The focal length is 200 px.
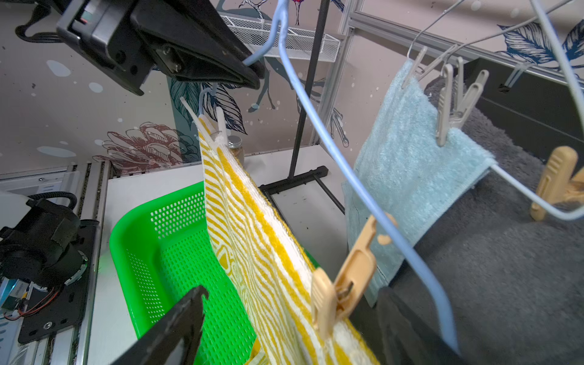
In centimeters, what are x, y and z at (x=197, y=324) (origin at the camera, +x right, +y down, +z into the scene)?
(-4.0, 5.8, 8.8)

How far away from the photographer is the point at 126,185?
550 millimetres

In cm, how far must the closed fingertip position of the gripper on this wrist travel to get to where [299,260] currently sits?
3.2

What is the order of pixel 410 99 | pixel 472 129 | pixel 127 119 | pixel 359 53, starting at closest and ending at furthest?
pixel 472 129, pixel 410 99, pixel 127 119, pixel 359 53

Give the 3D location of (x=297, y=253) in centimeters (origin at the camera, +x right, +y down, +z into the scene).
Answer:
(0.5, 4.3, 13.0)

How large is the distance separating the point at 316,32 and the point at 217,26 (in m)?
0.338

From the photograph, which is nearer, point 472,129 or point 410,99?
point 472,129

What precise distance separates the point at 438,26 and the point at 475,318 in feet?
1.874

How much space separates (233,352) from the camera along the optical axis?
344mm

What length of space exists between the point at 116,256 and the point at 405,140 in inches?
18.45

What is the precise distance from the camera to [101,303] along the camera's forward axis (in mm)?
364

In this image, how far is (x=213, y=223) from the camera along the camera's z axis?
1.227ft

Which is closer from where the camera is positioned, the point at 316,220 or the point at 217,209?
the point at 217,209

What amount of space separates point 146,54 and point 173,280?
15.51 inches

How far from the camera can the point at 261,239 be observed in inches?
6.40

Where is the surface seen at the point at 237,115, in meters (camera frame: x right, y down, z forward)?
(-0.181, -0.206, 0.696)

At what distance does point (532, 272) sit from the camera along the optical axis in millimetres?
142

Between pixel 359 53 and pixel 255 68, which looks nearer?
pixel 255 68

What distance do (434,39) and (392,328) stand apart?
583 mm

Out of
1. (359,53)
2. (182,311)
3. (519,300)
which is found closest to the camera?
(182,311)

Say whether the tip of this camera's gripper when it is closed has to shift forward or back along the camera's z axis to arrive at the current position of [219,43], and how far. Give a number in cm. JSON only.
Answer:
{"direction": "forward", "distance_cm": 4.6}

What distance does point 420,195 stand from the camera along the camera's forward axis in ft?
0.748

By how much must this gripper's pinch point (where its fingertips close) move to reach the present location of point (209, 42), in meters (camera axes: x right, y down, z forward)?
(-0.054, -0.136, 0.040)

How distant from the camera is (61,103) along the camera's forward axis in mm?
476

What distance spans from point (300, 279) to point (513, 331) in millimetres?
162

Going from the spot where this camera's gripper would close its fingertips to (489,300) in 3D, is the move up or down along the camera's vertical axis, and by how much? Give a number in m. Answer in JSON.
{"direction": "down", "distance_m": 0.038}

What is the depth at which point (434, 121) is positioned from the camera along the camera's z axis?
23.2 centimetres
